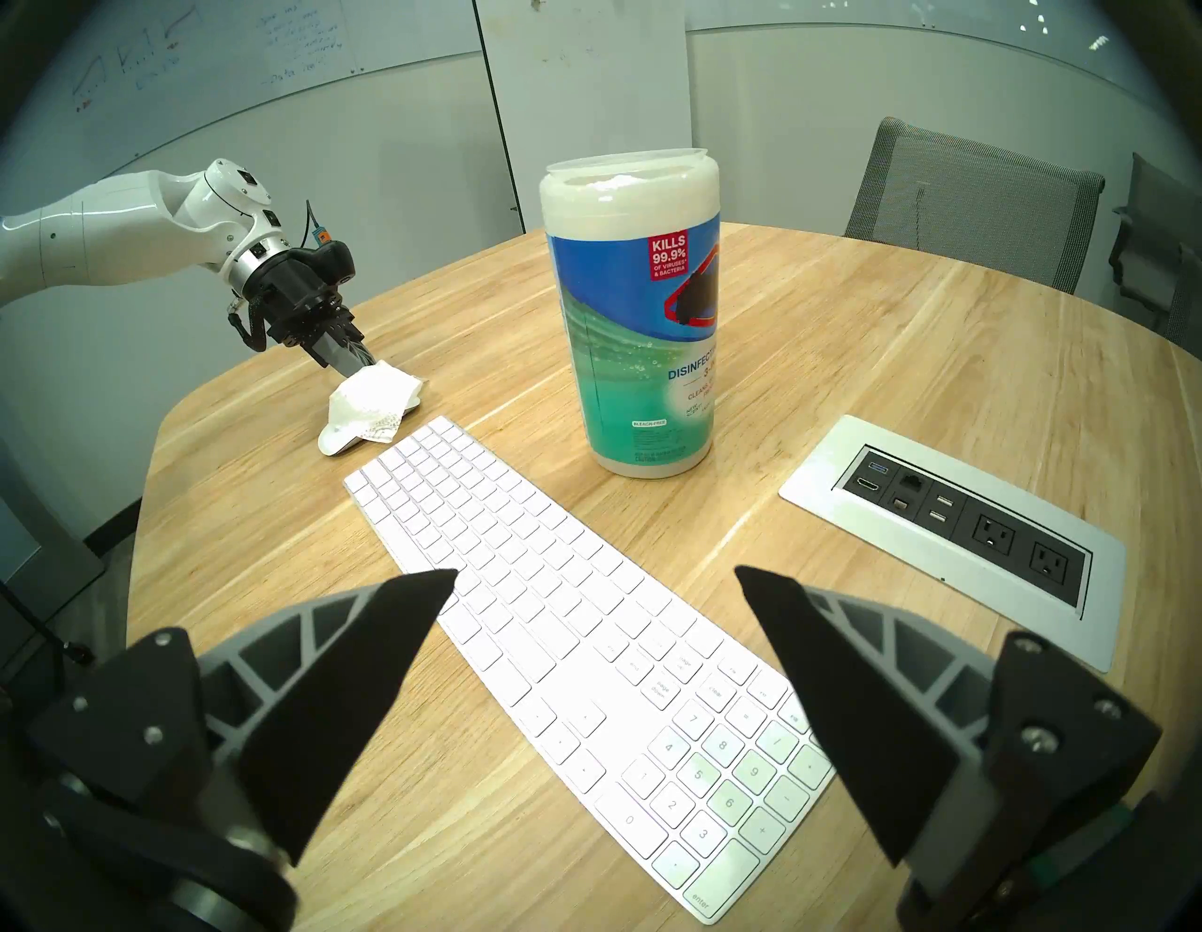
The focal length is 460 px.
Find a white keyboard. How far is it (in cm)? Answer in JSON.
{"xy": [669, 729], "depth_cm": 21.9}
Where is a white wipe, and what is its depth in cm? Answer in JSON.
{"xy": [369, 406], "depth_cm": 44.8}
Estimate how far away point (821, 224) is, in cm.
224.3
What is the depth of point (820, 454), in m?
0.354
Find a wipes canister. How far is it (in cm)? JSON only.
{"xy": [632, 218], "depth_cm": 23.0}
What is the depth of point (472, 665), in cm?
26.1
